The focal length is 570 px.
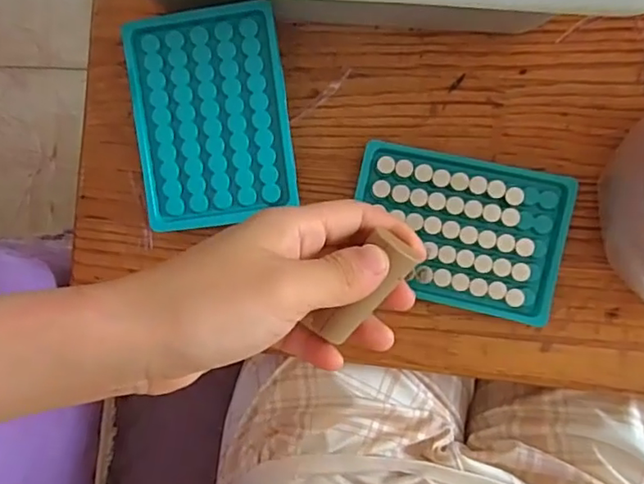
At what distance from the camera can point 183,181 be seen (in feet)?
1.18

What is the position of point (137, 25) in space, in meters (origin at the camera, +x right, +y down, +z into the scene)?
(-0.116, -0.135, 0.346)

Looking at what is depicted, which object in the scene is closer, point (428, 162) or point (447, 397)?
point (428, 162)

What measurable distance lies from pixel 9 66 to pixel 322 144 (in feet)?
2.64

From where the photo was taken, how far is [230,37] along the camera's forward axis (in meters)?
0.35

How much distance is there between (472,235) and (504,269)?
29 millimetres

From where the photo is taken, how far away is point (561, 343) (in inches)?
15.11

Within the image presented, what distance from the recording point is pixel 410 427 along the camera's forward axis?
15.81 inches

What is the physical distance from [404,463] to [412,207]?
0.569 feet

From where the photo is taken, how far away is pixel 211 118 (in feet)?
1.17

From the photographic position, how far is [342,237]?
0.23 metres

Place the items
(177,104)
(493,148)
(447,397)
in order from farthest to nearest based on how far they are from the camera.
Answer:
(447,397) > (493,148) > (177,104)

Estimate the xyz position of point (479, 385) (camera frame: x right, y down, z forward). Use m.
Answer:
(0.122, 0.112, 0.464)

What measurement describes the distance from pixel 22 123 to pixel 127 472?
0.73m

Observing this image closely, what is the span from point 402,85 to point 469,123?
0.166 ft

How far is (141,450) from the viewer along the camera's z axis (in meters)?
0.49

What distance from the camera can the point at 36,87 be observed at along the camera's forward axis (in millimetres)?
970

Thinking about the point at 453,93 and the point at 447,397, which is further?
the point at 447,397

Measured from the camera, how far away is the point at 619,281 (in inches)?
14.83

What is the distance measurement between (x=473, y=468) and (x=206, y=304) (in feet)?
0.91

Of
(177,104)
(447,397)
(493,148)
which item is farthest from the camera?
(447,397)

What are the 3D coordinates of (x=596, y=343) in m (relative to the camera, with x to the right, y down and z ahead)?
(0.173, 0.064, 0.384)
